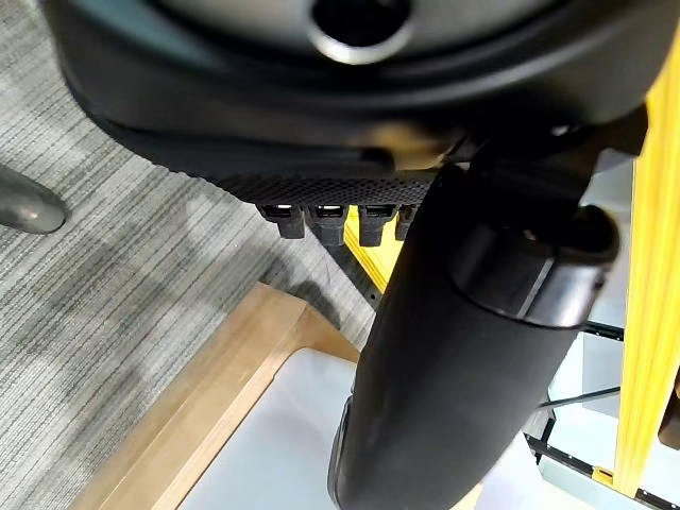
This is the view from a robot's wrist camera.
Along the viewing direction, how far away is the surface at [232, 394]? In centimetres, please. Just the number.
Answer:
47.3
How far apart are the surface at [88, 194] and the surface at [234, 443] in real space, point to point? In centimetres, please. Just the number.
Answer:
40.1
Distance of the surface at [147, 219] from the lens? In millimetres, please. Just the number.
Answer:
501
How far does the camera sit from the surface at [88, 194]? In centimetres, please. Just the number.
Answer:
45.4
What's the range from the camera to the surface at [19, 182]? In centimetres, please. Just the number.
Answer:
40.2
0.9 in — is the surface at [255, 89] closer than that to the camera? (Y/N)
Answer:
N
